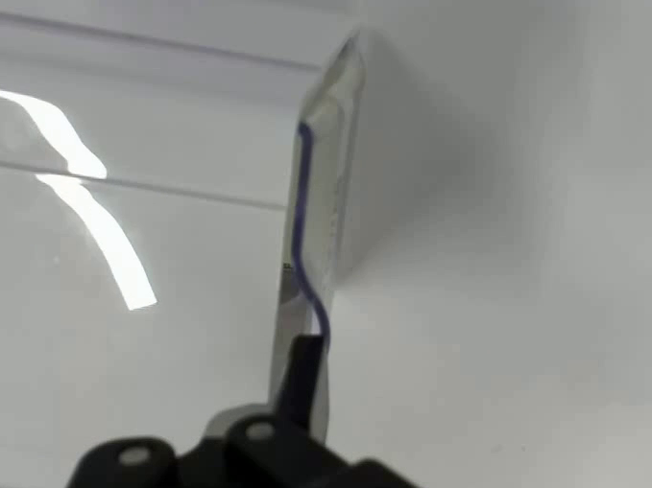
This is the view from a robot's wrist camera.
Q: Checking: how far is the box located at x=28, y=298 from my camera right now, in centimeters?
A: 15.3
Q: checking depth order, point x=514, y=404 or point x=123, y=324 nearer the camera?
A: point x=123, y=324
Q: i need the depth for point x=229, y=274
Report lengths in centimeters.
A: 14.3
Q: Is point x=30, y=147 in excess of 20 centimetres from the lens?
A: No.
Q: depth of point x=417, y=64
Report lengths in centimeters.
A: 25.4
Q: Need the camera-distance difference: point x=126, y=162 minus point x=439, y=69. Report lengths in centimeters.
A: -11.7
